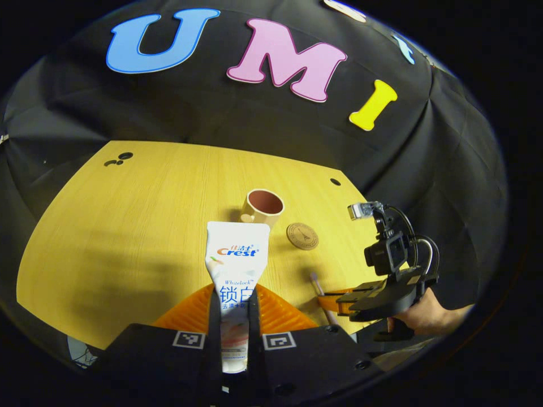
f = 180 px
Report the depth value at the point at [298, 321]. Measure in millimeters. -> Looks like 82 mm.
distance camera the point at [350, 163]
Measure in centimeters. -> 83.1 cm, roughly.
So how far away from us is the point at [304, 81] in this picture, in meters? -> It's roughly 0.461 m from the lens.
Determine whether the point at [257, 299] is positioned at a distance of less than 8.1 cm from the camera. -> no
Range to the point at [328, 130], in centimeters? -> 65.7 cm from the camera.
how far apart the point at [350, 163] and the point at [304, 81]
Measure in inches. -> About 20.2 in, straight-line.
